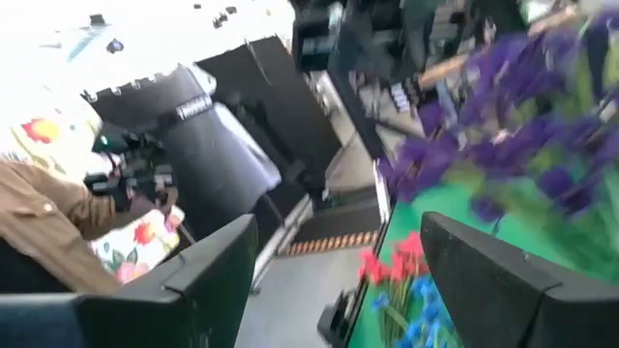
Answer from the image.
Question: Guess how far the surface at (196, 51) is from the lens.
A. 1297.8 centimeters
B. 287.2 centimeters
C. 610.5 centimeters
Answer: B. 287.2 centimeters

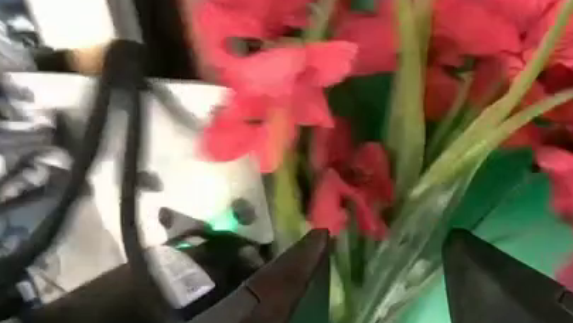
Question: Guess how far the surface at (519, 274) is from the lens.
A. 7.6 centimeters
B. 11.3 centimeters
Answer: A. 7.6 centimeters

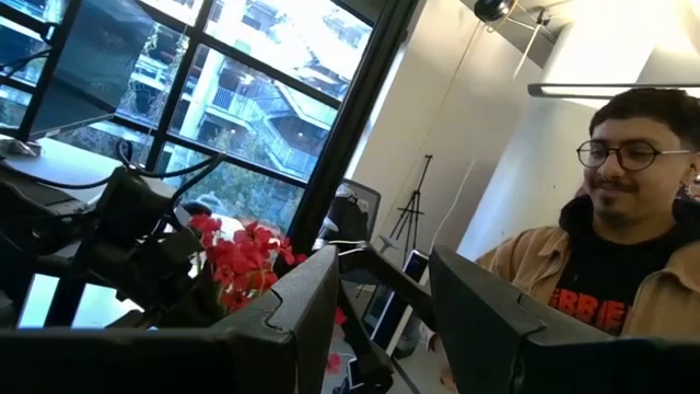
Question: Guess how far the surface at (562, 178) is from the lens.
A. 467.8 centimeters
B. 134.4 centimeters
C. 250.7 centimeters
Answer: C. 250.7 centimeters

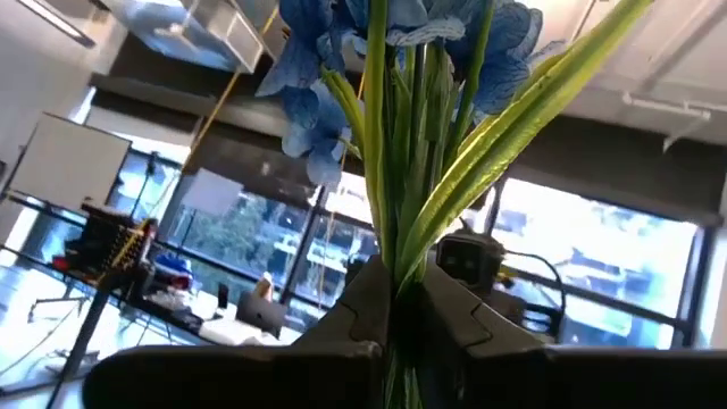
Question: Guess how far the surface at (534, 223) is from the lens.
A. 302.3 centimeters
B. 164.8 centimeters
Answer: A. 302.3 centimeters

